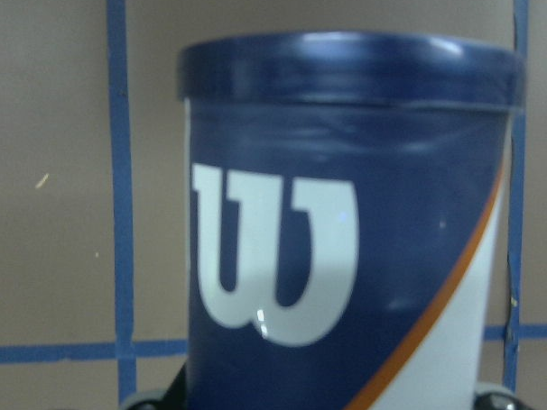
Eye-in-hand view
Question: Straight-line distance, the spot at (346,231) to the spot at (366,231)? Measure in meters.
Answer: They're about 0.028 m apart.

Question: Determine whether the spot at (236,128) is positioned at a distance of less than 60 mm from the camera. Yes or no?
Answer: No.

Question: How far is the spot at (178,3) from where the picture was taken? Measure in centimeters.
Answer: The camera is 22.7 cm from the spot at (178,3).

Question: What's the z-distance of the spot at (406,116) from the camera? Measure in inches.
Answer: About 4.0 in from the camera.

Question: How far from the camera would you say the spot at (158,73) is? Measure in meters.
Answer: Its depth is about 0.228 m.

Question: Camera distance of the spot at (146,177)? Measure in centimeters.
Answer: The spot at (146,177) sits about 23.1 cm away.

